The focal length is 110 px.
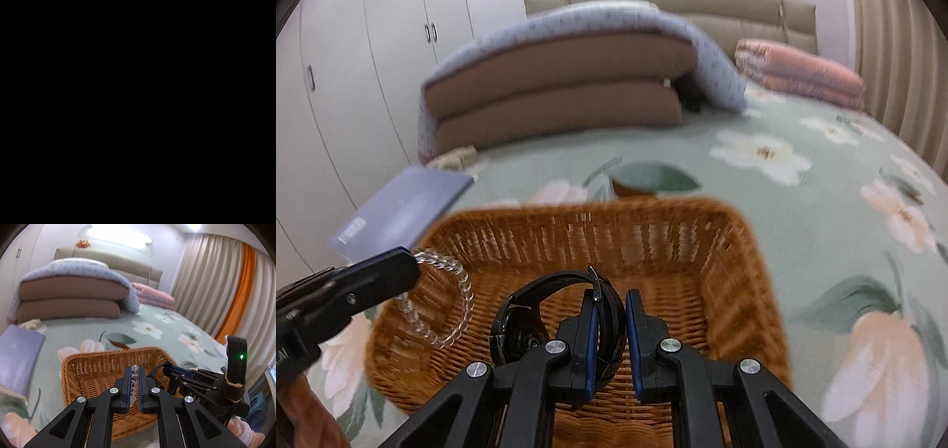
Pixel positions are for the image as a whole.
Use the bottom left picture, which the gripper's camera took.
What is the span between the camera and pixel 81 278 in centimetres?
39.8

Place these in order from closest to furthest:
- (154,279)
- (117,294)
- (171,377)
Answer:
(171,377) → (117,294) → (154,279)

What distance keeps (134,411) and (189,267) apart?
2.432m

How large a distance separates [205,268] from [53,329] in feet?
7.376

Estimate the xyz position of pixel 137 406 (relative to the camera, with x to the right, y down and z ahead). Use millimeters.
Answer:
(3, 142, 204)

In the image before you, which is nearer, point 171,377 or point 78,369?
point 171,377

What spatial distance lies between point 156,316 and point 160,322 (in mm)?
122

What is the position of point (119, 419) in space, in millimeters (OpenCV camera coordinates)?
(-33, 155, 170)

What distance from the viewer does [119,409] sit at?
0.066 meters

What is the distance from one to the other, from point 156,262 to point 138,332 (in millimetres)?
1918

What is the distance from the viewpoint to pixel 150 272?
5.218ft

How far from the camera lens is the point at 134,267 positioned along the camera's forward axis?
4.668 feet

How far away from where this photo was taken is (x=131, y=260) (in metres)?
1.330

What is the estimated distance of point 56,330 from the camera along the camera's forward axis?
0.351 m

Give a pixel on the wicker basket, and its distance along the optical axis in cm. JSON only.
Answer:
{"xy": [89, 372], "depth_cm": 23.7}

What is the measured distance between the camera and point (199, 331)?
39.86 inches

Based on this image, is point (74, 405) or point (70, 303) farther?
point (70, 303)

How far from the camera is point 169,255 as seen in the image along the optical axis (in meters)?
1.615
